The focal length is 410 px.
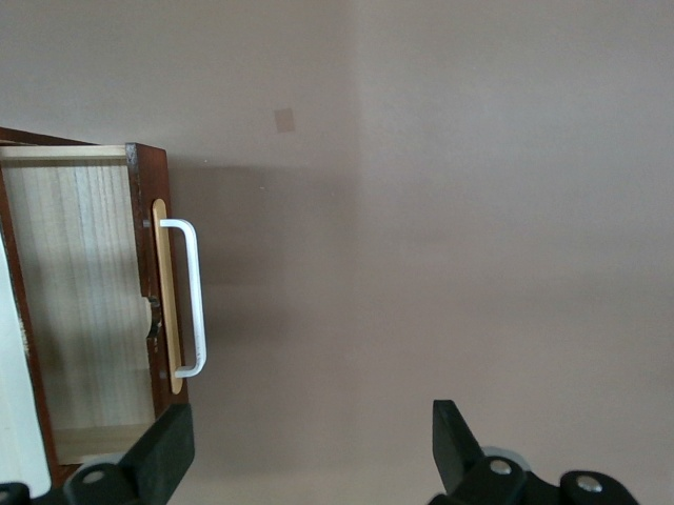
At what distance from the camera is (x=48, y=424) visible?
394 millimetres

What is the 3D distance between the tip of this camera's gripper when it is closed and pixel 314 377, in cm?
46.5

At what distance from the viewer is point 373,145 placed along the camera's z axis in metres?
0.546

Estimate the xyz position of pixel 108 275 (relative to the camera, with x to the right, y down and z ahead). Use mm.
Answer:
(-251, 18, 441)

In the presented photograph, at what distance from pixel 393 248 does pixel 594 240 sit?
0.957 ft

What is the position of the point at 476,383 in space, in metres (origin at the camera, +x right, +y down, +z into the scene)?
(0.209, 0.191, 0.623)

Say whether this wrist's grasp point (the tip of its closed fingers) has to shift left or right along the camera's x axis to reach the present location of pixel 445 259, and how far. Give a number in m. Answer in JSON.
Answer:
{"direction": "right", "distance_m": 0.163}

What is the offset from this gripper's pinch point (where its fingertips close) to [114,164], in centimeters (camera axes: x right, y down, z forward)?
(-22.1, -15.0, 25.5)

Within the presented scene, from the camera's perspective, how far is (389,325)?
59.8 centimetres

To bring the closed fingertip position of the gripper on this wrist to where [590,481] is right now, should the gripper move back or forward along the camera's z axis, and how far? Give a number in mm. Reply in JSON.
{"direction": "back", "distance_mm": 69}

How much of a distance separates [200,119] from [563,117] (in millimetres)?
484

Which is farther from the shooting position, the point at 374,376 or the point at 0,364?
the point at 374,376

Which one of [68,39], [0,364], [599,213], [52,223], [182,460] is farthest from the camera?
[599,213]

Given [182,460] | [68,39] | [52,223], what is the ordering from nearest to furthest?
[182,460] → [52,223] → [68,39]

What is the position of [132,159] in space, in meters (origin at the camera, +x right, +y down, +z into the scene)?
(-0.185, -0.088, 0.360)

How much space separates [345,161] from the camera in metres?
0.548

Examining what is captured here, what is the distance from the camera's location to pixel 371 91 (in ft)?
1.743

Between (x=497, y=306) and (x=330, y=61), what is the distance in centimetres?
41.3

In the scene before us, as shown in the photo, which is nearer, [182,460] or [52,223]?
[182,460]

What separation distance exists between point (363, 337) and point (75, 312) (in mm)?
365

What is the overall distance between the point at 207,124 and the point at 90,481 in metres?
0.501

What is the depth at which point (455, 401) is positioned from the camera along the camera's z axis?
0.628 meters

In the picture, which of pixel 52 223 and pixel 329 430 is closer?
pixel 52 223

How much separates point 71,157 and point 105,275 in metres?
0.129

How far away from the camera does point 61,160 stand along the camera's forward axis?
0.414m

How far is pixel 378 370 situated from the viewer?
61.2cm

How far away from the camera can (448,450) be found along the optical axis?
0.409ft
